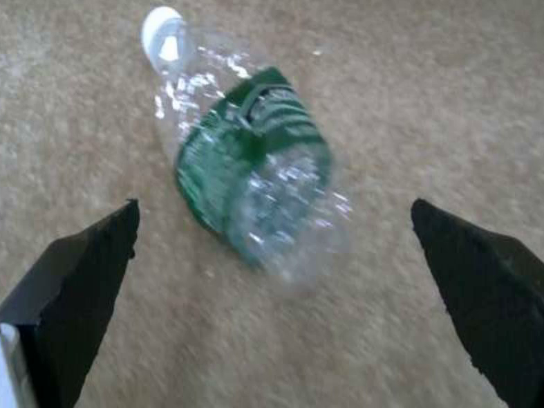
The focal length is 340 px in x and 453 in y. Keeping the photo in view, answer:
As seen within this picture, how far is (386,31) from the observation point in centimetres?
29.2

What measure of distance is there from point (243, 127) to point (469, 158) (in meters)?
0.16

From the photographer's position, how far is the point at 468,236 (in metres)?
0.10

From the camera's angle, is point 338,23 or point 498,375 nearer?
point 498,375

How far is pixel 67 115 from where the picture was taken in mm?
213

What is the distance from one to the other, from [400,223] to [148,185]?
0.495 feet

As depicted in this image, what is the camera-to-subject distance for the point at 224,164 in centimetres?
17.1

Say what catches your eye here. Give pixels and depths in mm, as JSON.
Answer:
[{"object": "bottle", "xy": [250, 173], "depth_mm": 168}]

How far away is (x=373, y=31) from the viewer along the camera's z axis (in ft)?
0.95

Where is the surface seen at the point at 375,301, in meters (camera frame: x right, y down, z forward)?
(0.054, 0.039, 0.179)

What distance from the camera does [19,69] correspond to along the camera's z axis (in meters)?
0.23

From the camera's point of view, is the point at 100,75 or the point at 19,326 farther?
the point at 100,75

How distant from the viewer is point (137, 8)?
0.27 m

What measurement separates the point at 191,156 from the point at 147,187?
39 mm

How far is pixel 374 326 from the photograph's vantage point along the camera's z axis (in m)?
0.17

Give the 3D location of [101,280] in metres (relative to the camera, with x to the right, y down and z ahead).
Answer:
(-0.048, 0.016, 0.091)

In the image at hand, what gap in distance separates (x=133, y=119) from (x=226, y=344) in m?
0.13
